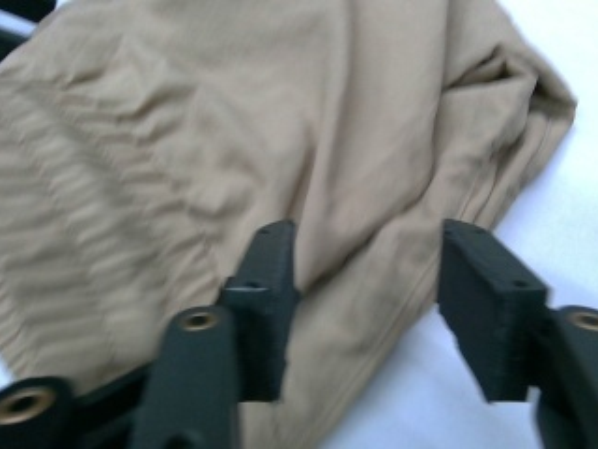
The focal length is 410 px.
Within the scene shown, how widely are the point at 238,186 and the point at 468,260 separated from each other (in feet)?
0.42

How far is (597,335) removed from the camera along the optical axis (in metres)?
0.06

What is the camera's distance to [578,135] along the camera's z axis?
17.1 centimetres

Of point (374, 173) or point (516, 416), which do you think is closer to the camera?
point (516, 416)

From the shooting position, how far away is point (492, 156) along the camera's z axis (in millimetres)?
159

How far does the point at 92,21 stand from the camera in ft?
0.86

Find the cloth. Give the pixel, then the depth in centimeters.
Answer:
(217,122), 21.0 centimeters

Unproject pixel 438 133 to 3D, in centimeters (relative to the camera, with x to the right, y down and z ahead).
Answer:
(5.9, -3.8, 16.6)

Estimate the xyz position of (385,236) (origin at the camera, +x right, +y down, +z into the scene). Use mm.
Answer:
(33, 5, 150)

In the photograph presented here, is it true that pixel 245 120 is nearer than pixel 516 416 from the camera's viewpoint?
No

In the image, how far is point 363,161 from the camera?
167 mm

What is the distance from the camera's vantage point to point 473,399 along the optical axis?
129mm

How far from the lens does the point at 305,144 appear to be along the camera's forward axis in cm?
18.7

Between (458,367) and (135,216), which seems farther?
(135,216)

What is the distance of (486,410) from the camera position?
0.13 metres

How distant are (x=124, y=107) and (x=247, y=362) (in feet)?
0.66

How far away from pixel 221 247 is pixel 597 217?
0.15 metres

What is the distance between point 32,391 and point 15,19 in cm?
31.3
